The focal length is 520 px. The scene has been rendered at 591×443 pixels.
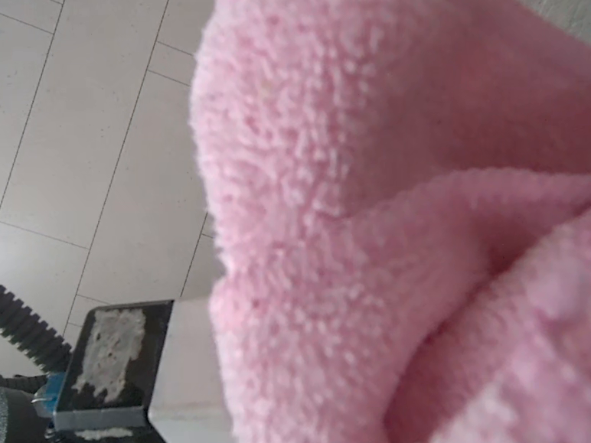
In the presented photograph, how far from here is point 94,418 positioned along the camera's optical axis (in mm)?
133

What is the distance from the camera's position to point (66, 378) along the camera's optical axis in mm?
141

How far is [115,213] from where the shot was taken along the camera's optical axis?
2.401 feet

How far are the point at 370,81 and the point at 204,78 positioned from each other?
0.021 m

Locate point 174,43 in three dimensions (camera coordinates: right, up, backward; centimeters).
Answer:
(-16.4, 22.8, -70.3)

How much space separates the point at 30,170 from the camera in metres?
0.710

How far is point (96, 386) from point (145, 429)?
0.052 feet

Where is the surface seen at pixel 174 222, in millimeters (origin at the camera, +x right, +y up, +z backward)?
(-167, 1, -743)

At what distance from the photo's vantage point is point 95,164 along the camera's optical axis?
71.8 cm

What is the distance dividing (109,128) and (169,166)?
0.091 meters

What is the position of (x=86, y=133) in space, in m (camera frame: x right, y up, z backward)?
(-0.279, 0.112, -0.710)

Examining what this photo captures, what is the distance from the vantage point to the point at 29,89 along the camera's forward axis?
0.693m

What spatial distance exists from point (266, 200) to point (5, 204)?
2.472ft

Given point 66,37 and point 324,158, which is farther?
point 66,37

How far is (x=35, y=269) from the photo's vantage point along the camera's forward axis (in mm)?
736

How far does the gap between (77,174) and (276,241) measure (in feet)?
2.356

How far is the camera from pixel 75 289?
74.6 centimetres

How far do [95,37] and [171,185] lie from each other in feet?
0.682

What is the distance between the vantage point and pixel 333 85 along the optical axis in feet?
0.188

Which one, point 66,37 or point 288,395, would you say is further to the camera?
point 66,37
